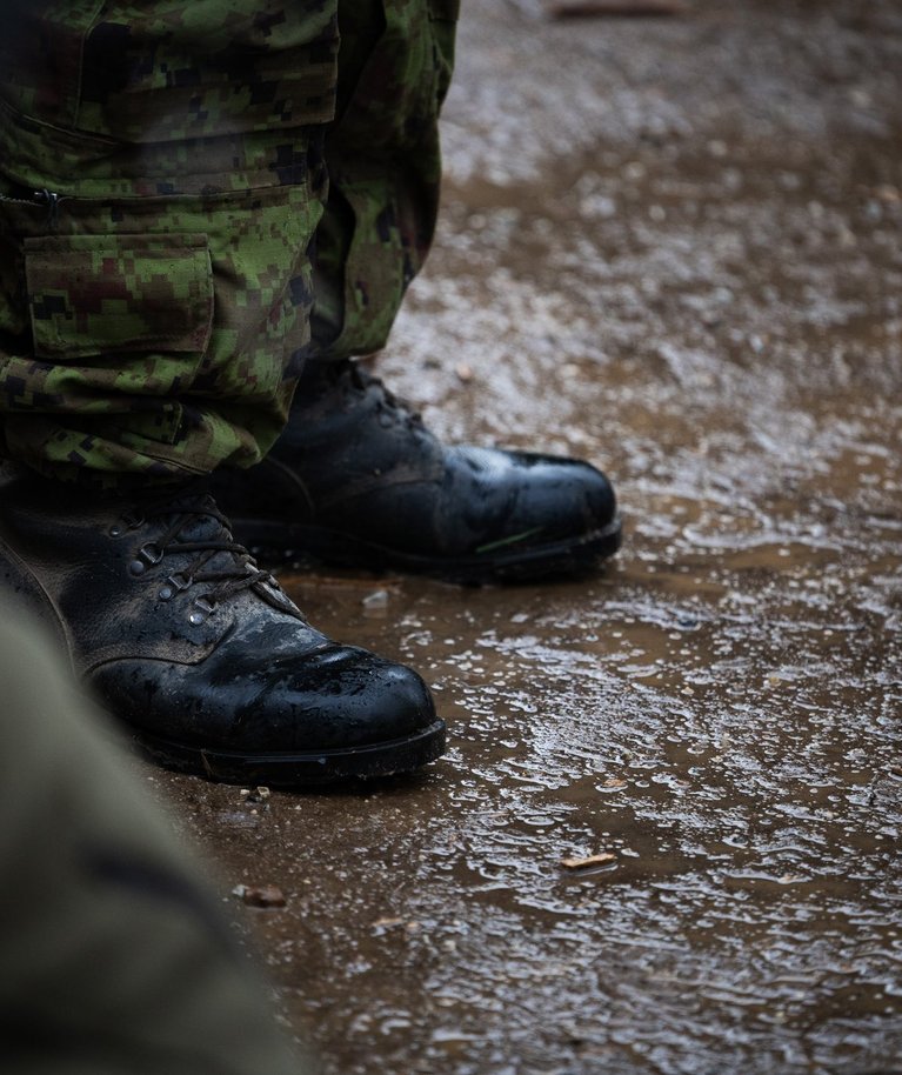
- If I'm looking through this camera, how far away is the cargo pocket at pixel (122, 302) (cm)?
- 110.0 centimetres
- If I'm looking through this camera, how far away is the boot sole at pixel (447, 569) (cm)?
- 139.8 centimetres
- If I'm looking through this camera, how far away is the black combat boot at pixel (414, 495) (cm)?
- 138.2 centimetres
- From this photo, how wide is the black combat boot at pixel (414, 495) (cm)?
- 9.4 centimetres
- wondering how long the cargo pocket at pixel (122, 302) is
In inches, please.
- 3.6 inches
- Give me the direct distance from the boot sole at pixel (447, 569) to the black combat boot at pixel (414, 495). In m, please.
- 0.052 metres
